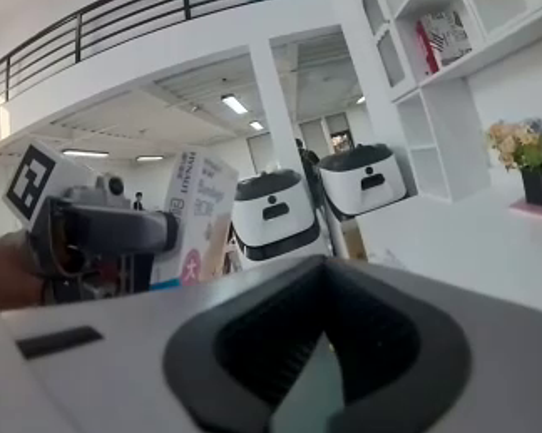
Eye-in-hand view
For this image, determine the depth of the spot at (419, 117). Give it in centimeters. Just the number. 103.4
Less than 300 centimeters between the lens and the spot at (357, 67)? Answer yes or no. Yes
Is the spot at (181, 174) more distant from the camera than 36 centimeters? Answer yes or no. No
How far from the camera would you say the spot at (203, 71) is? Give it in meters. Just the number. 2.996
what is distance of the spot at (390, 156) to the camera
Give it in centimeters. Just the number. 151.0
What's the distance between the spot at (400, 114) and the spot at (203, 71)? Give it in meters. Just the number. 2.859
